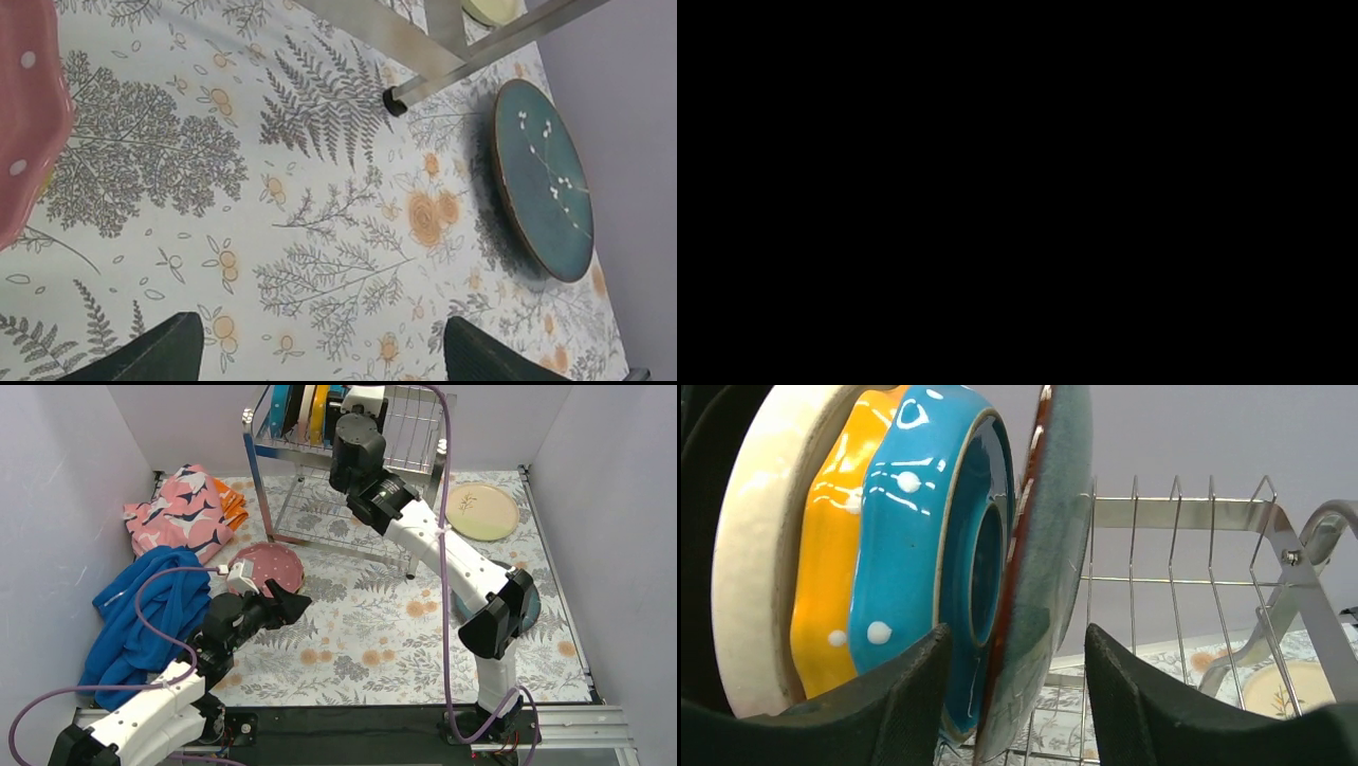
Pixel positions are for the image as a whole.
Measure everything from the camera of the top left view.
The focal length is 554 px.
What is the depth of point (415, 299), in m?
0.407
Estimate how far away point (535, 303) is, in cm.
54.8
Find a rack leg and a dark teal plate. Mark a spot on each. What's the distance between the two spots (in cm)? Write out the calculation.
Rack leg: at (447, 53), depth: about 36.6 cm
Dark teal plate: at (542, 178), depth: about 60.1 cm
Difference across the image: about 16.3 cm
Depth difference = 60.1 - 36.6 = 23.5 cm
Total distance = sqrt(difference across the image^2 + depth difference^2) = sqrt(16.3^2 + 23.5^2) = 28.6 cm
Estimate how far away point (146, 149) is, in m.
0.276
